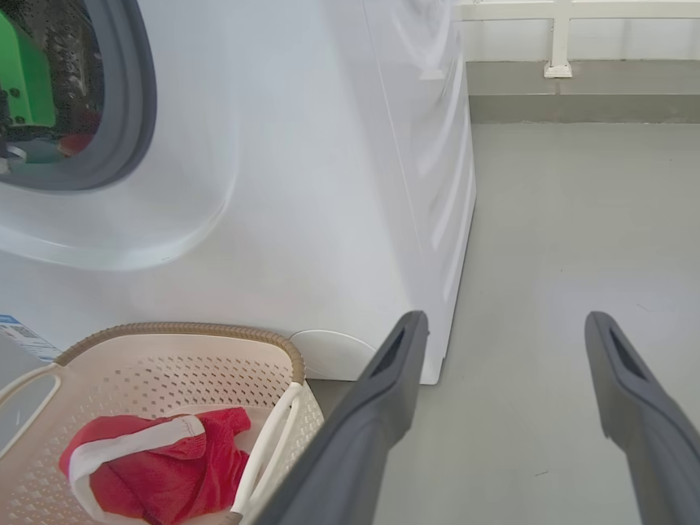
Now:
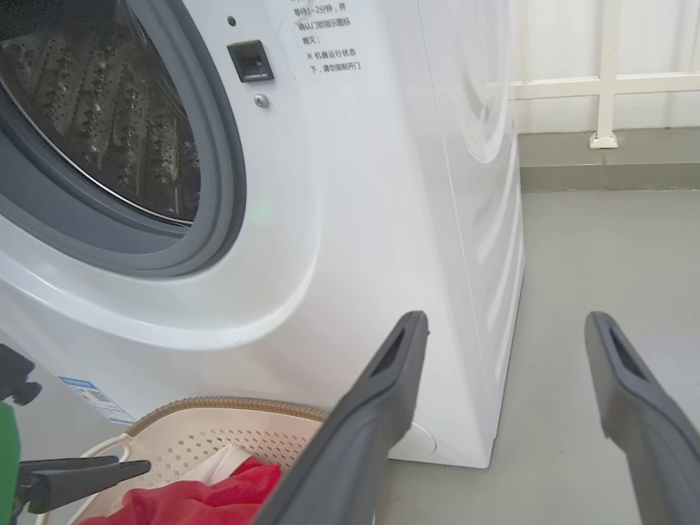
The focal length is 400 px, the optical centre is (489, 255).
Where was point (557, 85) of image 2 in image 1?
[510, 6]
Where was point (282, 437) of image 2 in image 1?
[225, 362]
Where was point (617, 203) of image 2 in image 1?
[570, 135]
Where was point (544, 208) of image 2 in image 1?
[495, 139]
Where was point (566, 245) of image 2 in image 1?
[519, 176]
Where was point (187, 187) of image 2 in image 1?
[99, 103]
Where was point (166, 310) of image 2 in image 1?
[82, 230]
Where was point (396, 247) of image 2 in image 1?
[323, 144]
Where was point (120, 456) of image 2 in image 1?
[51, 386]
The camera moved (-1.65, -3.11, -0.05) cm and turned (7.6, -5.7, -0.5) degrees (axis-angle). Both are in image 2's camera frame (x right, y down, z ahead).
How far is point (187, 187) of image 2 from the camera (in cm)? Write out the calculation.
Match in image 1: (99, 103)
Lens distortion: too large to triangulate
Estimated depth ≈ 52.8 cm
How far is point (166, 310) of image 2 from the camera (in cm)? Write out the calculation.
Match in image 1: (82, 230)
Lens distortion: too large to triangulate
Estimated depth ≈ 38.8 cm
